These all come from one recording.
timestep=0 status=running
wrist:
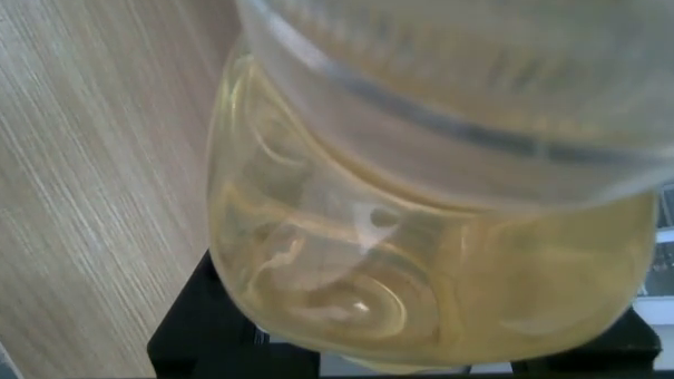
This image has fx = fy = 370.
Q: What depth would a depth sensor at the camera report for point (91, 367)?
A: 28 centimetres.
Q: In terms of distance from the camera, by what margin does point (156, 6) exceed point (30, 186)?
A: 11 centimetres.
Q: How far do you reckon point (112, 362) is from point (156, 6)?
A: 34 centimetres.
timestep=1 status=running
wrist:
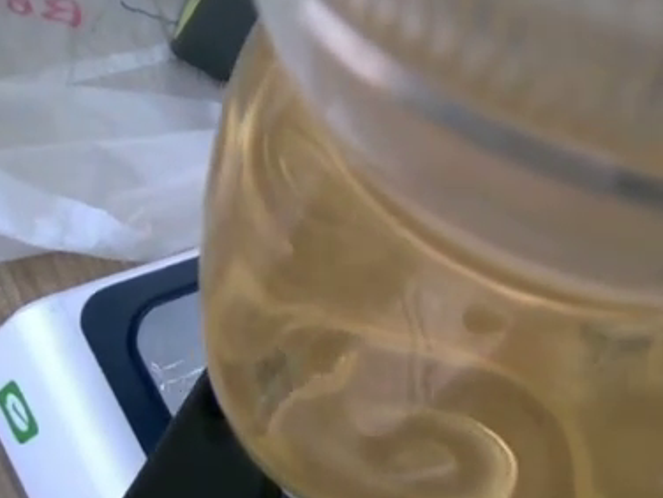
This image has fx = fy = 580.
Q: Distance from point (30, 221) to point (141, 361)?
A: 6 centimetres.
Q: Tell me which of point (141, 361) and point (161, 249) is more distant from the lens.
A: Point (161, 249).
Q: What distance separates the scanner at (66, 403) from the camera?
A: 17 centimetres.
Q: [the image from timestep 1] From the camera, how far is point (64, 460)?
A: 18 centimetres.
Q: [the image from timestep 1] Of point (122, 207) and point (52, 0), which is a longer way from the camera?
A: Point (52, 0).
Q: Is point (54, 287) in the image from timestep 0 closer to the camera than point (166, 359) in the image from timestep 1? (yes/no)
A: No.
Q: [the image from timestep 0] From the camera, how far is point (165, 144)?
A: 36 centimetres.
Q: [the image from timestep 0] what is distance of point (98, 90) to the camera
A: 32 centimetres.
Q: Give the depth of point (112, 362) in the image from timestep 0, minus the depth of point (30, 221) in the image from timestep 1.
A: 9 centimetres.
